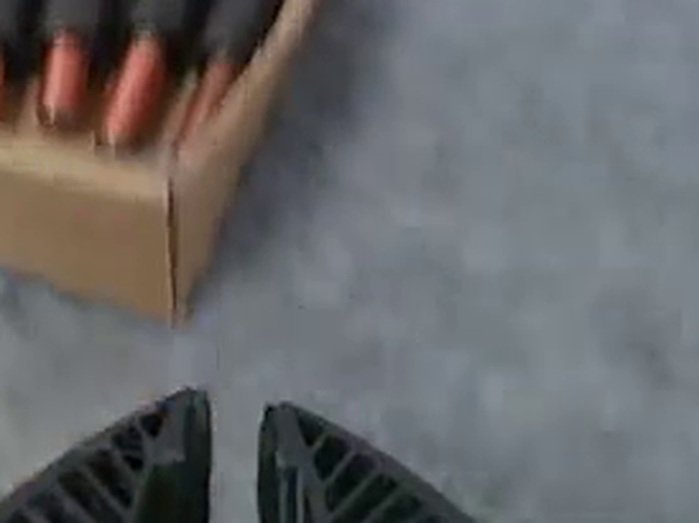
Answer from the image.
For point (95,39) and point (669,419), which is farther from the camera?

Point (95,39)

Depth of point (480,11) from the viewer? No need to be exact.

294mm

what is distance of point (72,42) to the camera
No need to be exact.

255mm

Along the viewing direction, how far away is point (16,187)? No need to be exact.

201mm

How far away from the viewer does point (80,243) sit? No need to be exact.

210mm

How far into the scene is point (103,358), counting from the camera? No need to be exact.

217mm

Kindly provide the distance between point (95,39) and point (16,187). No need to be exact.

67mm

